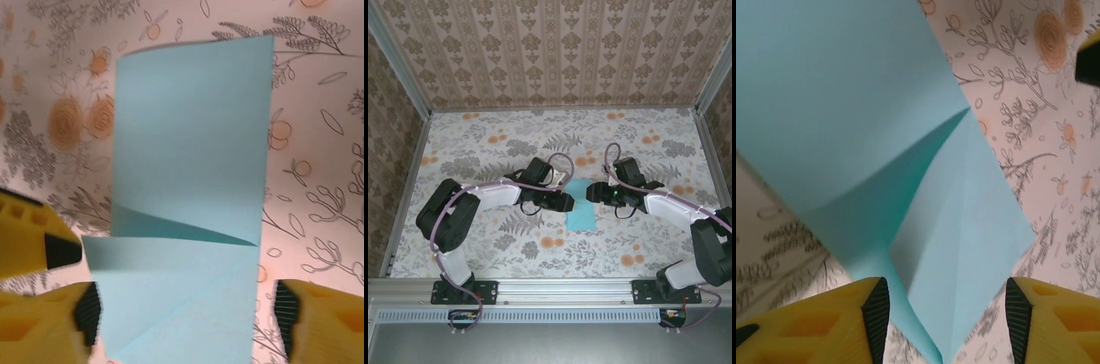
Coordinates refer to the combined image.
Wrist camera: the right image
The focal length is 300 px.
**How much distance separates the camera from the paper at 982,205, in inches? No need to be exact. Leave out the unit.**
6

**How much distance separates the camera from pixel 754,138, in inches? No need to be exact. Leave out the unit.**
4

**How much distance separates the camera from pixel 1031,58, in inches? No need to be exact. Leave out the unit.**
7

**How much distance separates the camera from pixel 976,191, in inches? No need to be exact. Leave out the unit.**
6

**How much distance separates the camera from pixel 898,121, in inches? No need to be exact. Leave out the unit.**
5

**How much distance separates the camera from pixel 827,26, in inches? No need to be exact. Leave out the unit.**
4

